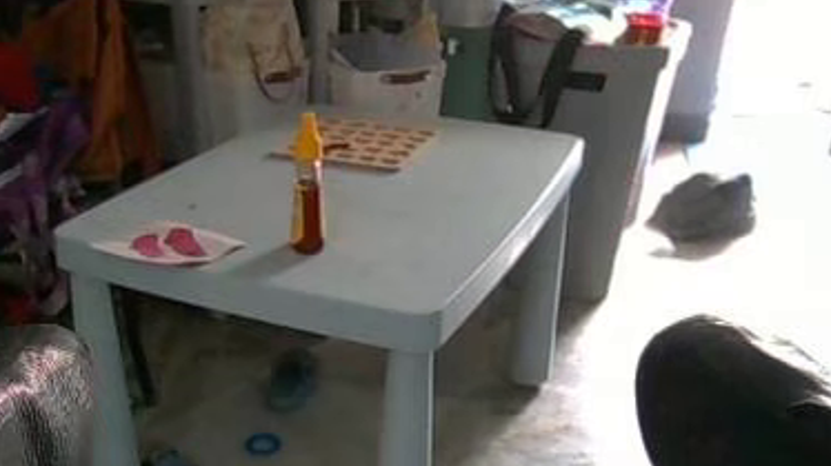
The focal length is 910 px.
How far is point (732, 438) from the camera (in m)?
0.08
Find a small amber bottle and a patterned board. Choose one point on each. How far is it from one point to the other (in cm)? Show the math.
Small amber bottle: at (309, 214), depth ~ 101.0 cm
Patterned board: at (358, 143), depth ~ 138.4 cm
Difference in the image plane ~ 17.3 cm
Depth difference = 138.4 - 101.0 = 37.4 cm
Distance = sqrt(difference in the image plane**2 + depth difference**2) = sqrt(17.3**2 + 37.4**2) = 41.2 cm
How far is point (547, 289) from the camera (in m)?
1.51
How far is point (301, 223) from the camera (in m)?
1.02
